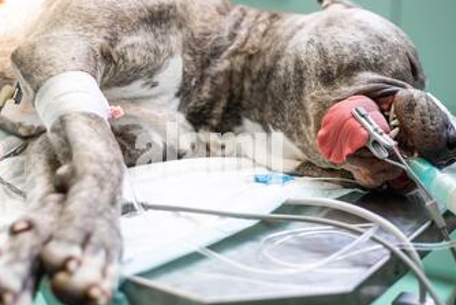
| the medical tape near (70, 97) depth | 118.3 cm |
| the medical tape near (70, 97) grasp width | 4.1 cm |
